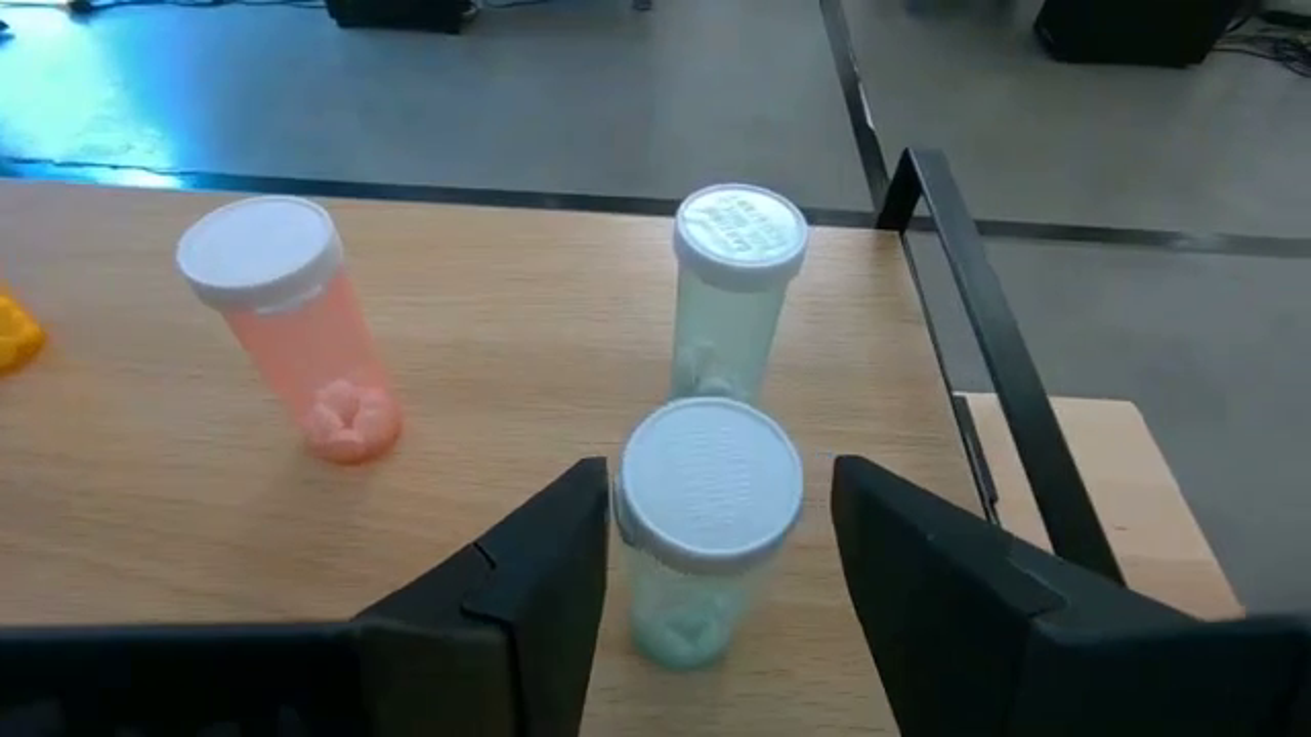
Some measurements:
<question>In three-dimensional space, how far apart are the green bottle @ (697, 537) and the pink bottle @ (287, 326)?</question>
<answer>They're about 87mm apart.</answer>
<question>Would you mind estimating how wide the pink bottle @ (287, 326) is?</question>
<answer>Around 24mm across.</answer>
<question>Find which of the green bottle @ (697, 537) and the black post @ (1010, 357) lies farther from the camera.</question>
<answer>It's the black post.</answer>
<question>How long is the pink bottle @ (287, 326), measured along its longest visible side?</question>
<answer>That's around 64mm.</answer>
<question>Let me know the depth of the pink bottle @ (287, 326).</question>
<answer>Depth: 122mm.</answer>
